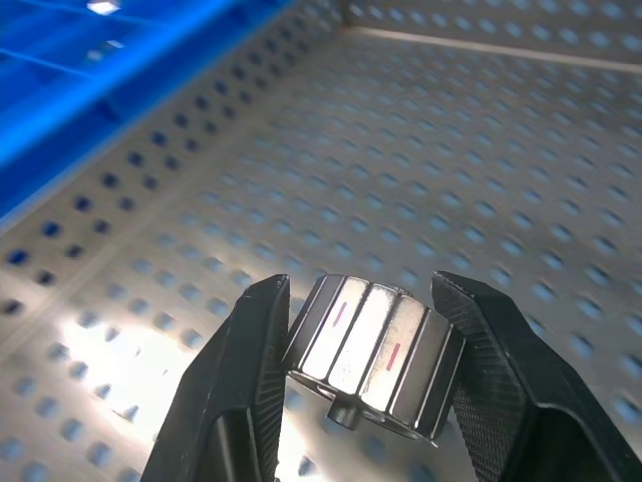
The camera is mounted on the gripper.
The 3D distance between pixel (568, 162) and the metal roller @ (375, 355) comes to 179 mm.
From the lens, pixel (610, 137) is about 204 mm away.
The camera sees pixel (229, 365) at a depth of 68 mm.
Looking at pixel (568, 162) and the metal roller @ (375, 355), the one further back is pixel (568, 162).
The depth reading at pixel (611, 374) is 137 mm.
